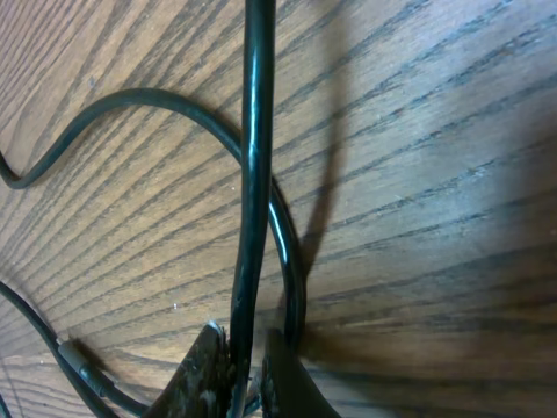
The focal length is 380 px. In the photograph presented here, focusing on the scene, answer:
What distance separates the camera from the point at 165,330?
0.434 feet

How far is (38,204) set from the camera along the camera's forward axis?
176 mm

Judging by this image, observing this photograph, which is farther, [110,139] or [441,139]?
[110,139]

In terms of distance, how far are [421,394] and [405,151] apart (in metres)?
0.052

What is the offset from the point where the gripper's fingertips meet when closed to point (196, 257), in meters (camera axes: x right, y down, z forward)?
(-0.018, -0.019, 0.023)

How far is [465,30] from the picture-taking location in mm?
69

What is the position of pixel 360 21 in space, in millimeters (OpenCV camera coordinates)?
(17, -39, 79)

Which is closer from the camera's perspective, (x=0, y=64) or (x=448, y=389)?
(x=448, y=389)

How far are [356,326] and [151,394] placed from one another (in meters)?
0.098

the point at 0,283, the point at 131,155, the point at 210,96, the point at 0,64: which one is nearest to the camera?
the point at 210,96

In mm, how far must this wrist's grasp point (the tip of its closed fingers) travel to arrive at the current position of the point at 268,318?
12

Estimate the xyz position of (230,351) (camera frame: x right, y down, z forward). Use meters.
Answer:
(-0.012, 0.034, 0.089)

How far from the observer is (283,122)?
0.093m

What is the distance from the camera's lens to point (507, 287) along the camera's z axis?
72 mm

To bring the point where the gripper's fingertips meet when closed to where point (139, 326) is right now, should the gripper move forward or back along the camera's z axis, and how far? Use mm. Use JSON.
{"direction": "forward", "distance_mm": 47}

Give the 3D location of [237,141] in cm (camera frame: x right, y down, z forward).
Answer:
(-1.1, -1.8, 10.1)

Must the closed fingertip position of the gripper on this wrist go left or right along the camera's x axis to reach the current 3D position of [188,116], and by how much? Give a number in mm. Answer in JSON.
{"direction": "left", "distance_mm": 19}

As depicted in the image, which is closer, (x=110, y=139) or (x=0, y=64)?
(x=110, y=139)

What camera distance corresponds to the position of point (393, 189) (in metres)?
0.081

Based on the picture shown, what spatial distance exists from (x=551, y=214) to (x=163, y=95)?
99mm

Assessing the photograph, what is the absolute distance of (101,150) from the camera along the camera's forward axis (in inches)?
5.47

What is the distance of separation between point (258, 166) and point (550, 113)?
5.0 centimetres

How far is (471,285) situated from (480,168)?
22mm

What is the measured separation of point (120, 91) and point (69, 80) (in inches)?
1.47

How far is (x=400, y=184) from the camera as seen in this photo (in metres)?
0.080

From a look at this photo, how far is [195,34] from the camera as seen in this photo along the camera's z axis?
0.105 m

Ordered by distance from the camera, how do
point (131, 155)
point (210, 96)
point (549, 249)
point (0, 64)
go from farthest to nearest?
point (0, 64), point (131, 155), point (210, 96), point (549, 249)
